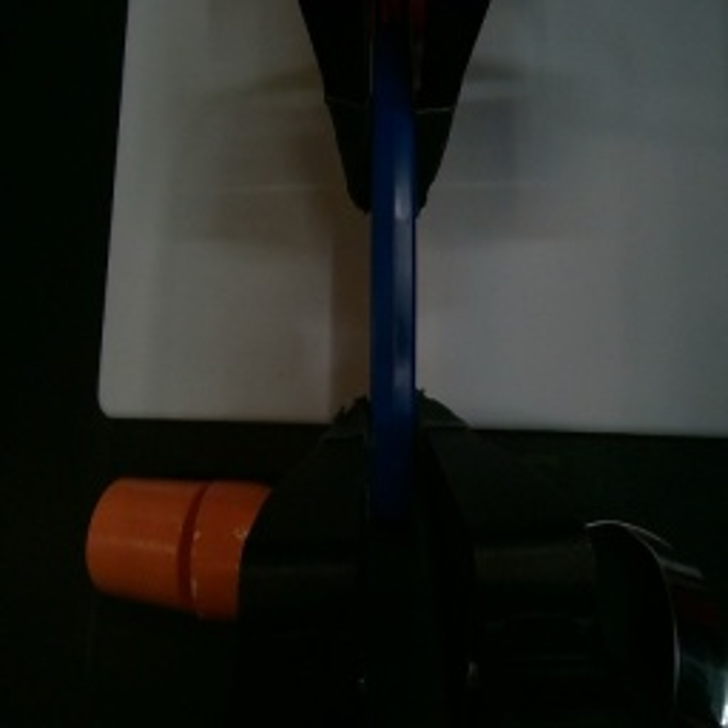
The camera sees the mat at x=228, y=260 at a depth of 20.7 centimeters.
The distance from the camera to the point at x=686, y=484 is 17.4 centimeters.
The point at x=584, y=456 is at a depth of 18.0 centimeters.
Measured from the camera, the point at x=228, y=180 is 21.2 centimeters away.
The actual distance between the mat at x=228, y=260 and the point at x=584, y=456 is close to 16.7 centimeters.
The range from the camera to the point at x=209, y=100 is 22.0 centimeters.
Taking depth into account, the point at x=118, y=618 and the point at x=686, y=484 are 23.7 centimeters apart.
